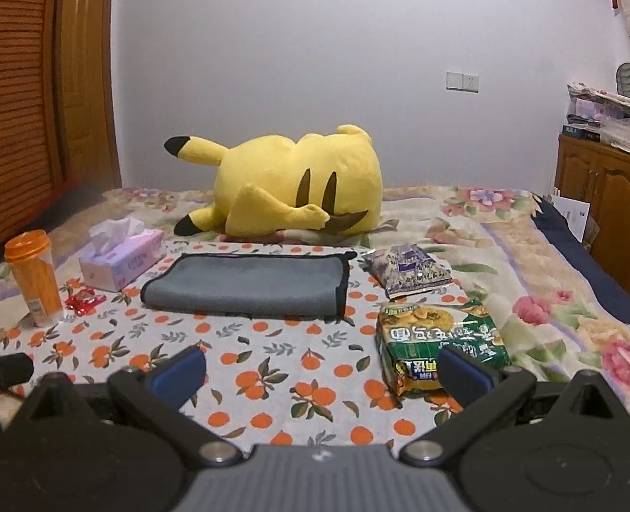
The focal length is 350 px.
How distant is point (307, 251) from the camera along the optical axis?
0.66 metres

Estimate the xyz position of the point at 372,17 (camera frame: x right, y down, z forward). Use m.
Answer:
(0.274, -1.180, 1.429)

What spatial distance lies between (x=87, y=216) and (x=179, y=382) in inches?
38.26

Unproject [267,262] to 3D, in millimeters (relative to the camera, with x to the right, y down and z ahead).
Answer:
(-82, 11, 597)

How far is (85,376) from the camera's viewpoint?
333mm

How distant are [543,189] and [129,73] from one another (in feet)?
8.13

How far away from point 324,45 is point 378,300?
1513 millimetres

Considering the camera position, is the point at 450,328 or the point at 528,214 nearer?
the point at 450,328

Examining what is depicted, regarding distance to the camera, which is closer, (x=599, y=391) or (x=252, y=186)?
(x=599, y=391)

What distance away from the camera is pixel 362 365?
1.199 feet

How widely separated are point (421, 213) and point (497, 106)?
1.10 m

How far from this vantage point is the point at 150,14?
1511mm

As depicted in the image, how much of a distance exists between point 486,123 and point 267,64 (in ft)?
3.80

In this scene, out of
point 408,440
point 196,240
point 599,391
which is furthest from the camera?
point 196,240

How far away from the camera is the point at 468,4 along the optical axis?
1.31m

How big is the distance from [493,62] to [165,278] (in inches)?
69.48

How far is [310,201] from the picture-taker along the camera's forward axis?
0.73 metres

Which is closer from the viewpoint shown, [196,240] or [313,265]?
[313,265]

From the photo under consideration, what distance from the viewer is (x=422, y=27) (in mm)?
1411

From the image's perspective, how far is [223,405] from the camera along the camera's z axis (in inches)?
12.34

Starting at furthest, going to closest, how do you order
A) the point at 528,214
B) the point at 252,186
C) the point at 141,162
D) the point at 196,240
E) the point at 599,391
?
the point at 141,162
the point at 528,214
the point at 196,240
the point at 252,186
the point at 599,391

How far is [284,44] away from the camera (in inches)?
60.71

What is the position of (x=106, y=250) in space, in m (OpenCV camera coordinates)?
(-0.351, -0.012, 0.519)
